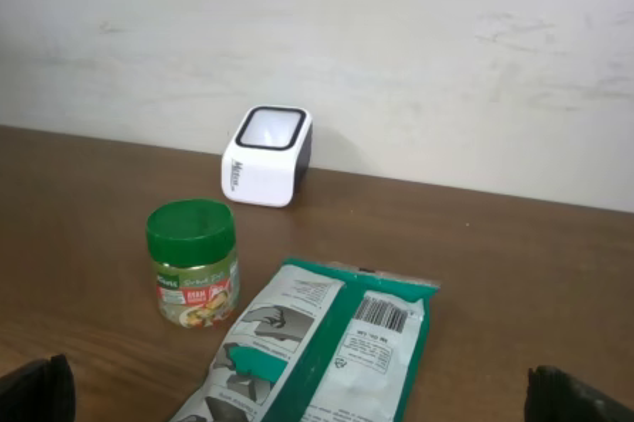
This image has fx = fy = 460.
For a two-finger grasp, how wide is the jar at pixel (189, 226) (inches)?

2.4 in

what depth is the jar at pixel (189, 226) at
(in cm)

33.8 cm

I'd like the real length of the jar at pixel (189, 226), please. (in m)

0.097 m

